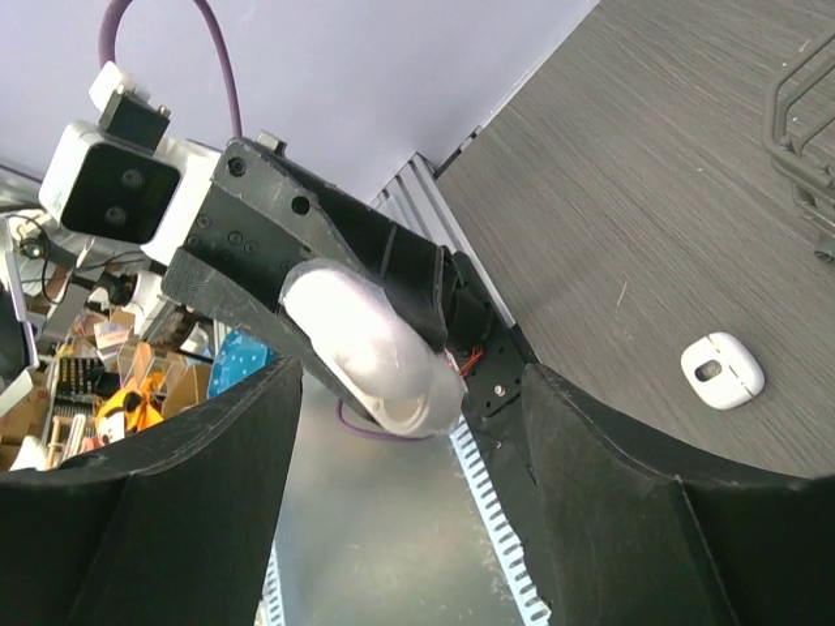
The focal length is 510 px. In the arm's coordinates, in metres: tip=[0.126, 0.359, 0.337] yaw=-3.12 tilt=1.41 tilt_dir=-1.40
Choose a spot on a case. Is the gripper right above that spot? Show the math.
Case: at (371, 346)
Where the gripper would land: (409, 374)
Error right in the image: about 0.001 m
Error up in the image: about 0.004 m
Image right, in the arm's axes = (cos(yaw), sin(yaw)) = (cos(-3.12), sin(-3.12)) = (-1.000, -0.022)
Image up, in the arm's axes = (-sin(yaw), cos(yaw)) = (0.022, -1.000)
Move = error right * image right + error up * image up = 0.001 * (-1.000, -0.022) + 0.004 * (0.022, -1.000) = (-0.001, -0.004) m
Target = tip + move = (0.126, 0.359) + (-0.001, -0.004) = (0.125, 0.355) m
Length of the move = sqrt((-0.001)^2 + (-0.004)^2) = 0.004 m
Lined up (within 0.02 m)? 0.004 < 0.02, so yes
